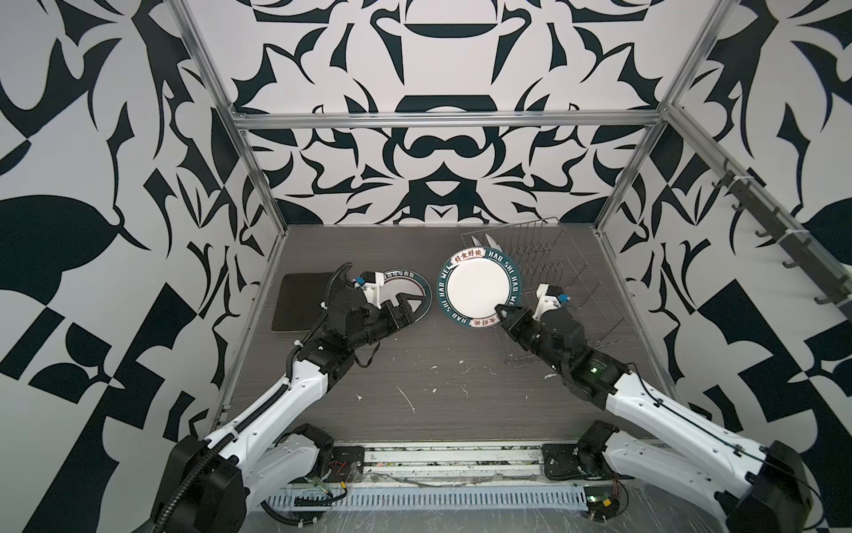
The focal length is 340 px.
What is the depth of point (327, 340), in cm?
63.1
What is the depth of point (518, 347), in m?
0.715
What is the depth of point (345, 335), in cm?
60.7
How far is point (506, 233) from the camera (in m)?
1.109
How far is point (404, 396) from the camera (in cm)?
85.5
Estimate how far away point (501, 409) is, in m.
0.840
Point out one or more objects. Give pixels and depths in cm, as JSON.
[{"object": "dark square plate", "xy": [289, 286], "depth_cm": 104.9}]
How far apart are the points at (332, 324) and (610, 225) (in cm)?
109.9
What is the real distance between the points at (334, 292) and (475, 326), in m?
0.336
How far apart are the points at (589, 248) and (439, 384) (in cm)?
75.6
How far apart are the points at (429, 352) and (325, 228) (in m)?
0.651
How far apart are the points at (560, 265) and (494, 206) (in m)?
0.337
